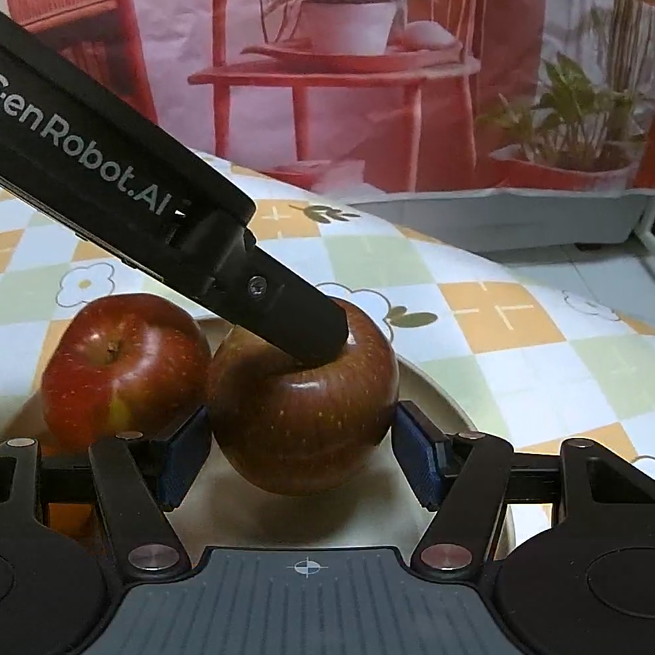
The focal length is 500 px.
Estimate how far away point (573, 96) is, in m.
0.742
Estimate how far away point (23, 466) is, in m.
0.074
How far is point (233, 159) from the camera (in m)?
0.812
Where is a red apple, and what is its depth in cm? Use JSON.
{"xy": [296, 429], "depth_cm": 11.8}
